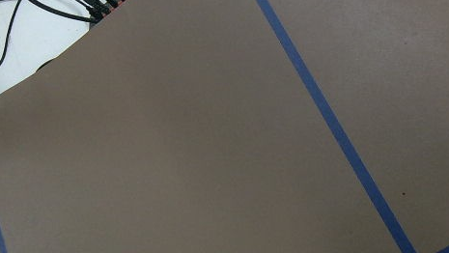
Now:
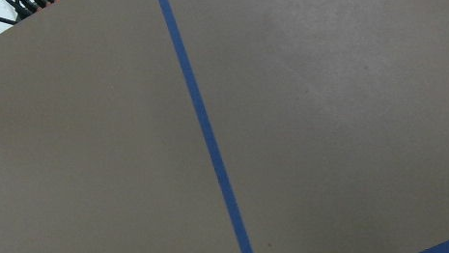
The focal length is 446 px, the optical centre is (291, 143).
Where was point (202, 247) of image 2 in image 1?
[332, 207]
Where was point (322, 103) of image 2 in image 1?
[434, 42]
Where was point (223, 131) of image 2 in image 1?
[333, 89]
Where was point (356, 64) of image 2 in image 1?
out of view
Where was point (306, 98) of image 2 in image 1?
[416, 40]
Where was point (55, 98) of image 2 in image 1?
[153, 86]
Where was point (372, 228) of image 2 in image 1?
out of view
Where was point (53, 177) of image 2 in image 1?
[165, 162]
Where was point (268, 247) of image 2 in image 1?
[403, 196]
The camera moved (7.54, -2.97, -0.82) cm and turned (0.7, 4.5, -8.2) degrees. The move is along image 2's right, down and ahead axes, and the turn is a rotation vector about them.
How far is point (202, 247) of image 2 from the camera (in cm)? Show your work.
In image 1: (332, 207)
Lens distortion: small
Without the rotation = (332, 207) rotated by (-0.7, -4.5, 8.2) degrees = (287, 215)
Disparity in x = 287 - 202 = 85 px
Pixels from centre = 287 - 291 = -4 px
Depth = (focal length * move right - pixels from centre * move ahead) / disparity = (446 * 7.54 - (-4) * (-0.82)) / 85 = (3362.84 - 3.28) / 85 = 3359.56 / 85 = 39.5 cm
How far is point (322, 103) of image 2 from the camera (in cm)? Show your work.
In image 1: (434, 42)
Lens distortion: small
Without the rotation = (434, 42) rotated by (-0.7, -4.5, 8.2) degrees = (408, 68)
Disparity in x = 408 - 322 = 86 px
Pixels from centre = 408 - 291 = 117 px
Depth = (focal length * move right - pixels from centre * move ahead) / disparity = (446 * 7.54 - 117 * (-0.82)) / 86 = (3362.84 - (-95.94)) / 86 = 3458.78 / 86 = 40.2 cm
